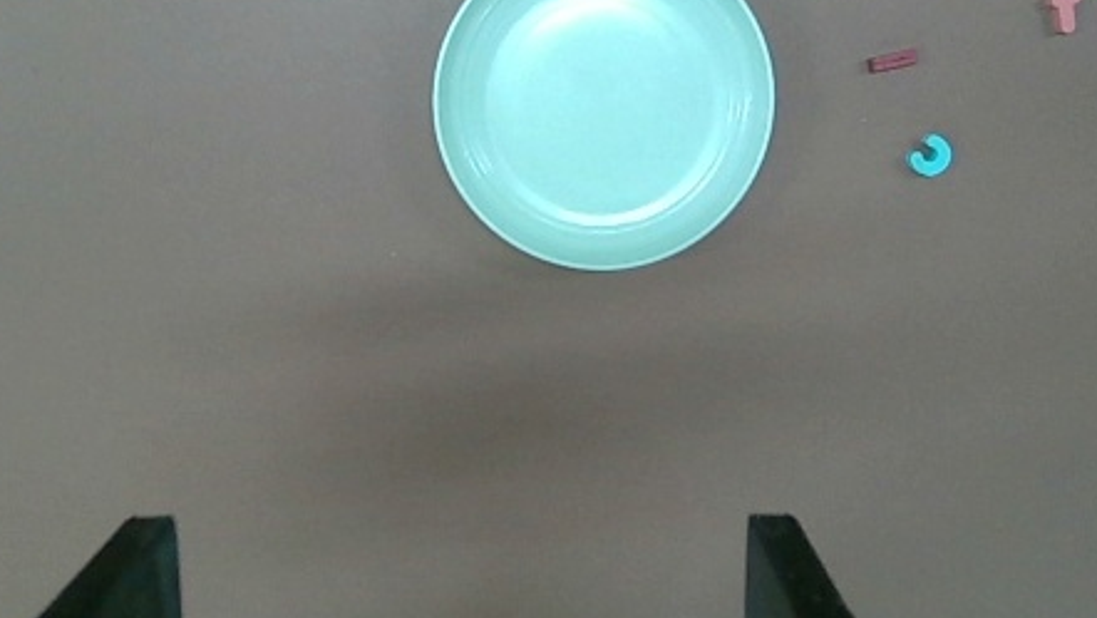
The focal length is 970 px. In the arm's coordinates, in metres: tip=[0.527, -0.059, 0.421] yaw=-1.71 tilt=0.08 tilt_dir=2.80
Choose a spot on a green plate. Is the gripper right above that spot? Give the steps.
Green plate: at (604, 100)
Where the gripper would land: (520, 163)
Error right in the image: about 0.051 m
Error up in the image: about 0.036 m
Image right, in the arm's axes = (cos(yaw), sin(yaw)) = (cos(-1.71), sin(-1.71)) = (-0.139, -0.990)
Image up, in the arm's axes = (-sin(yaw), cos(yaw)) = (0.990, -0.139)
Move = error right * image right + error up * image up = 0.051 * (-0.139, -0.990) + 0.036 * (0.990, -0.139) = (0.029, -0.055) m
Goal = tip + move = (0.527, -0.059) + (0.029, -0.055) = (0.556, -0.114) m
Distance to move = sqrt(0.029^2 + (-0.055)^2) = 0.062 m
Lined up (within 0.02 m)? 0.062 >= 0.02, so no
